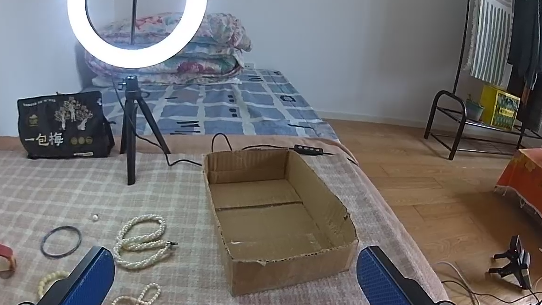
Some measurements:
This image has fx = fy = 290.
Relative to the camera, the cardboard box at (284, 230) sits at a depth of 0.415 m.
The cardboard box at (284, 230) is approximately 0.183 m in width.
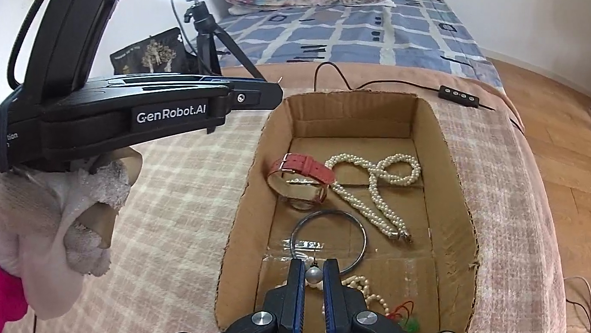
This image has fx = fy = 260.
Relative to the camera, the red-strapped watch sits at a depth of 0.259 m.
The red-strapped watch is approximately 0.059 m in width.
